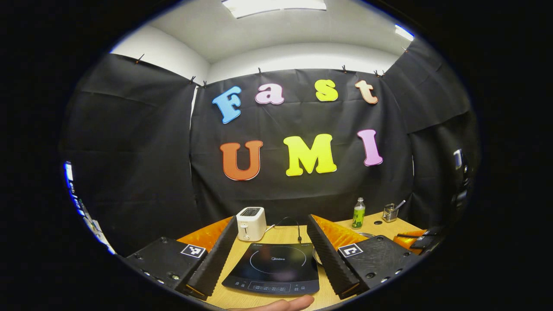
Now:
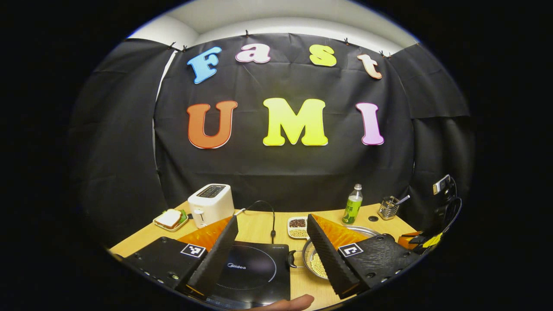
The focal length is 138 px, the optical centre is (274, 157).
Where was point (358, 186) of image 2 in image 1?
[361, 199]
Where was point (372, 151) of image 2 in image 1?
[374, 170]
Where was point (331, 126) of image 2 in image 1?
[338, 155]
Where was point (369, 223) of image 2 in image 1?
[374, 227]
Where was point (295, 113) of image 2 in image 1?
[309, 148]
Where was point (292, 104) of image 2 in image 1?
[306, 140]
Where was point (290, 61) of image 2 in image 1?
[300, 100]
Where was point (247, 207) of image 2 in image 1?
[277, 223]
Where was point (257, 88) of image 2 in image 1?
[277, 128]
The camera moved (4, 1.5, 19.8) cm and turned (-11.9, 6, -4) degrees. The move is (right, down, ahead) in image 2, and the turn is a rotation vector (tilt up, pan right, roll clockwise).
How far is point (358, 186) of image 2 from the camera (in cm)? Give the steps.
In image 1: (361, 199)
Lens distortion: too large to triangulate
Estimated depth ≈ 42.5 cm
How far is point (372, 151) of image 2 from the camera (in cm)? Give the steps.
In image 1: (374, 170)
Lens distortion: too large to triangulate
Estimated depth ≈ 65.1 cm
